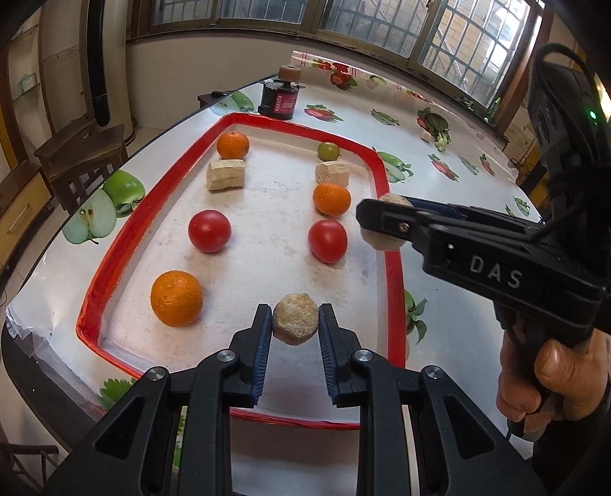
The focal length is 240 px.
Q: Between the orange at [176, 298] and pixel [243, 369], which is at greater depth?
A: The orange at [176, 298]
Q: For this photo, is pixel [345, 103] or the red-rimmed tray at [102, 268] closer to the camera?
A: The red-rimmed tray at [102, 268]
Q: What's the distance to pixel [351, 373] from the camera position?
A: 7.5 centimeters
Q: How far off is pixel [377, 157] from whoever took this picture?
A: 26.8 centimeters
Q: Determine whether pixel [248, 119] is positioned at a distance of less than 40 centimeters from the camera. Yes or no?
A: Yes
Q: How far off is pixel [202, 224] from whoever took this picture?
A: 15.5 centimeters
